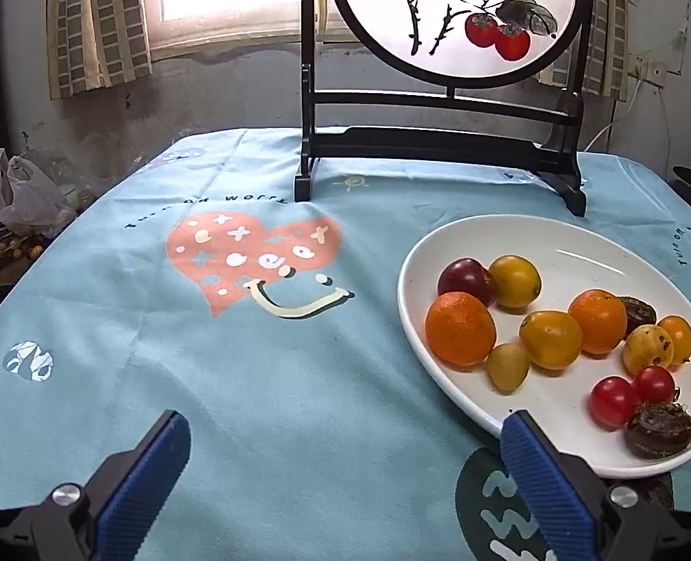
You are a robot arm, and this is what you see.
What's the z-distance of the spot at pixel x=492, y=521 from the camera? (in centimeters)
15.9
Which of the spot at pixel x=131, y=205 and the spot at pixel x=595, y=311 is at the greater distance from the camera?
spot at pixel x=131, y=205
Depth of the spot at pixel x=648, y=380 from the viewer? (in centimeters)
18.7
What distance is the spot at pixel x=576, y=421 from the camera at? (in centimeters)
19.5
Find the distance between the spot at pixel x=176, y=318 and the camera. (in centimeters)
26.4
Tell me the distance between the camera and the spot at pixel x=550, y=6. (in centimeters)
33.2
